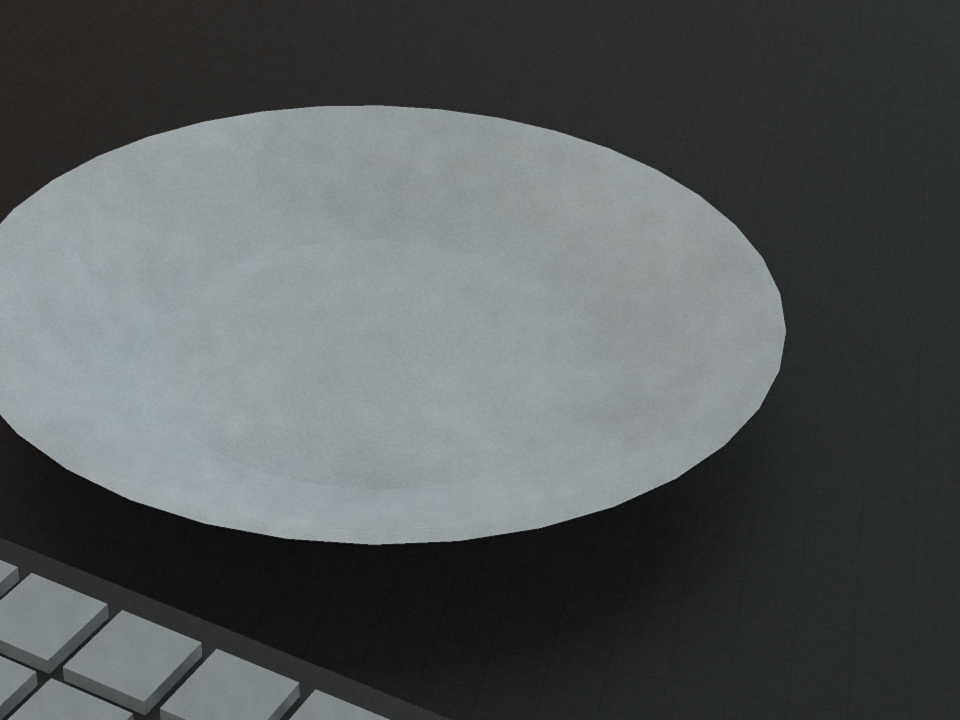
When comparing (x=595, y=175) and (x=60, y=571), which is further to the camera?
(x=595, y=175)

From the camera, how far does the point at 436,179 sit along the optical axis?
456 millimetres

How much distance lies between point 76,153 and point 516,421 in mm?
163

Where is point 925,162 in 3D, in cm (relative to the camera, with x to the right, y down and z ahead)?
(12.0, -5.3, 50.3)

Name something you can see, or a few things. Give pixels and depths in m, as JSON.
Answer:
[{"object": "plate", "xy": [379, 324], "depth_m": 0.416}]

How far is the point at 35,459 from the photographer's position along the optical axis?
0.375 m

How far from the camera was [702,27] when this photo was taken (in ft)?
1.877

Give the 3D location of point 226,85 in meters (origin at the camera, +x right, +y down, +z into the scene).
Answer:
(-0.071, -0.077, 0.523)

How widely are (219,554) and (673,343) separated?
0.111 m

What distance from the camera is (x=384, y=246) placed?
1.458 feet

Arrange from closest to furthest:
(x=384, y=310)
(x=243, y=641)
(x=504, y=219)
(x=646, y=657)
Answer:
1. (x=243, y=641)
2. (x=646, y=657)
3. (x=384, y=310)
4. (x=504, y=219)

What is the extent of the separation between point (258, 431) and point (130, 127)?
0.149 m

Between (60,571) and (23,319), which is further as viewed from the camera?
(23,319)

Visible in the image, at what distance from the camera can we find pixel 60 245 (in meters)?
0.414

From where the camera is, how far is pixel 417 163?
45.9 cm

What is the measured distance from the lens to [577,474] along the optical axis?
1.176ft

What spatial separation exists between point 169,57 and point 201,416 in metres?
0.185

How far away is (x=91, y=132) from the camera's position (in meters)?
0.495
